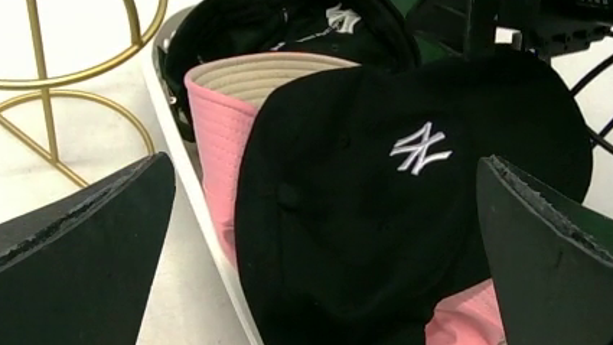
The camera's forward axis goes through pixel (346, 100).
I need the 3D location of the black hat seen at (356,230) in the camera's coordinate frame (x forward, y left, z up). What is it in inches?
(12.8, -0.2, -2.9)

